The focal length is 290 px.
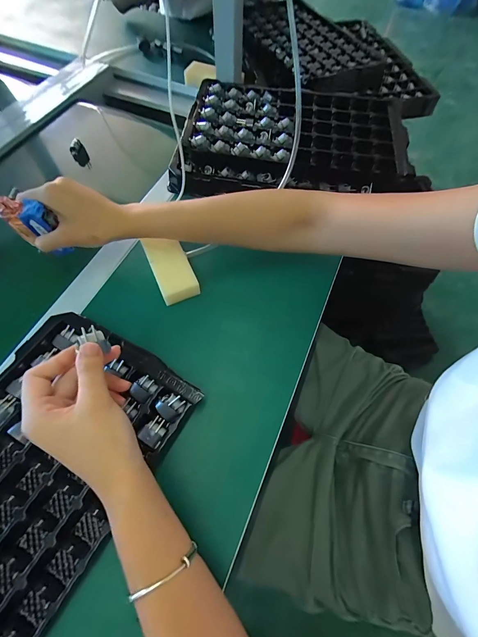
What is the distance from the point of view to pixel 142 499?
229 millimetres

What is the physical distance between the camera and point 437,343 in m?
1.004

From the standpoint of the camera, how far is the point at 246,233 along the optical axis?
36.2cm

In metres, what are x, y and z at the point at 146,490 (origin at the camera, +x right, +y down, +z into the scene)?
(-0.077, 0.143, 0.237)

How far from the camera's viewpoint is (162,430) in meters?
0.312

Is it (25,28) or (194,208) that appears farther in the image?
(25,28)

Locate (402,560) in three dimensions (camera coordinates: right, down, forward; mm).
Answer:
(185, 275, 324)

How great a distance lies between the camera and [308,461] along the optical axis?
442mm

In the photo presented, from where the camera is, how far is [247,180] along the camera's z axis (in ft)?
1.519

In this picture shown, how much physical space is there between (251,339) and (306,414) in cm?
20.6

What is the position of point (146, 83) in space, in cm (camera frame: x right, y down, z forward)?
(-22.2, -56.3, 68.3)

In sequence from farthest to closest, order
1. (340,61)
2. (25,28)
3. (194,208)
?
1. (25,28)
2. (340,61)
3. (194,208)

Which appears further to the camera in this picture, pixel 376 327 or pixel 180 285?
pixel 376 327

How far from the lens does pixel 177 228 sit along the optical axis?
1.203ft

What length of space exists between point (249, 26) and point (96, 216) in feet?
2.260

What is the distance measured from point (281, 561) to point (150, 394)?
293mm

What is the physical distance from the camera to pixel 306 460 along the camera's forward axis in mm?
443

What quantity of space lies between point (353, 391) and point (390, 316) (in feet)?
2.126

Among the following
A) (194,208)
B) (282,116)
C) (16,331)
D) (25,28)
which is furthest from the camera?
(25,28)

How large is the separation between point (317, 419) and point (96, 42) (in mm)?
1238

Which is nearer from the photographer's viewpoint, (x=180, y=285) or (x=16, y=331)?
(x=180, y=285)

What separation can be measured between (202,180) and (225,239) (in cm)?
15.2

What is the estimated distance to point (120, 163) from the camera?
72.6cm
